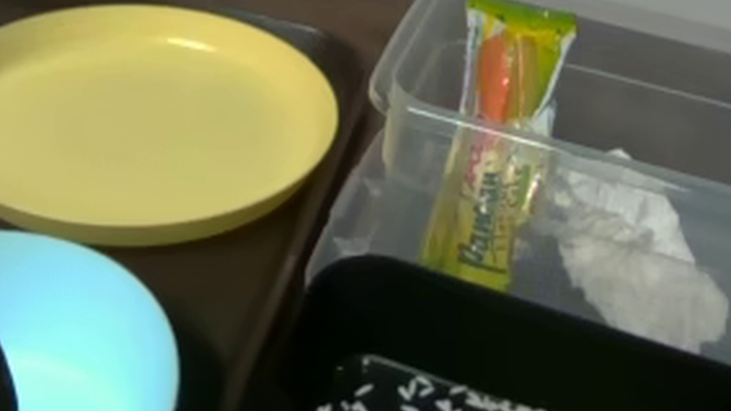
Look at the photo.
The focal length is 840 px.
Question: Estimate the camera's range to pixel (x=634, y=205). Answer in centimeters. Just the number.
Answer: 31.2

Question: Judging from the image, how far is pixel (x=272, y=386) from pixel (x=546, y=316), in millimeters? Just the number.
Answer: 93

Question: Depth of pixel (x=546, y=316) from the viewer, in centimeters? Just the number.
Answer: 28.8

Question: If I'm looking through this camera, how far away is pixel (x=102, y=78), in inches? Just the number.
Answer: 17.0

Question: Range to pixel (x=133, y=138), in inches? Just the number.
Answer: 15.7

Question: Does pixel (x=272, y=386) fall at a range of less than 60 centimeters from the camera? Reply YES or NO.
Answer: YES

